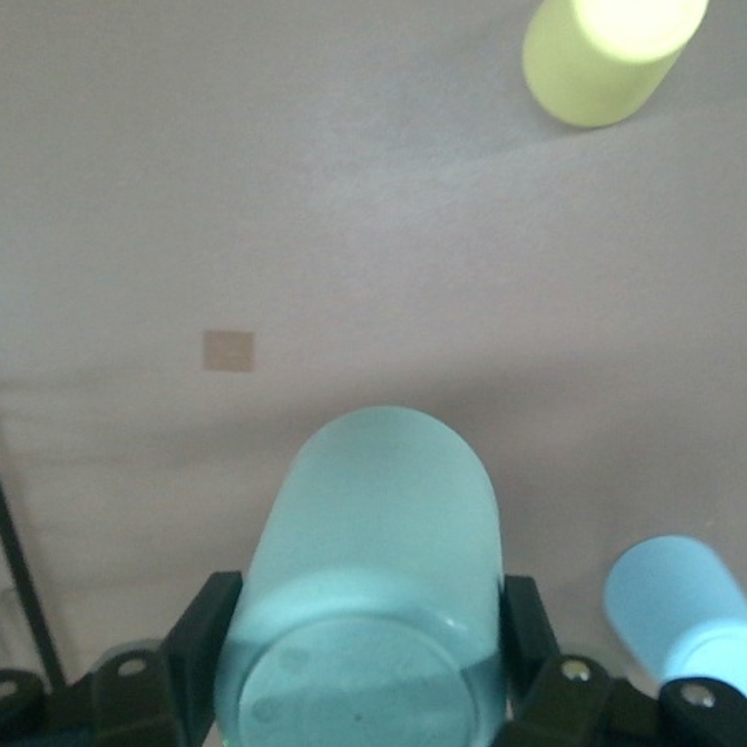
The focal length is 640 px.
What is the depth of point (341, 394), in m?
0.374
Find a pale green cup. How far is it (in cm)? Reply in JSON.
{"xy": [362, 601], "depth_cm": 11.3}
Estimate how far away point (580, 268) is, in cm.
36.1
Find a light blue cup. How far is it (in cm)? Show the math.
Location: (693, 618)
Endpoints: (641, 665), (744, 596)
Apparent span = √((744 − 641)² + (665 − 596)²) = 124 px
Real span ≈ 6.4 cm
Distance from the camera = focal length × real span / apparent span = 640 × 6.4 / 124 = 33.0 cm
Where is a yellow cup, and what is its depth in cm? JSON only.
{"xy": [616, 40], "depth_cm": 26.6}
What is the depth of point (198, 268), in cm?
36.5
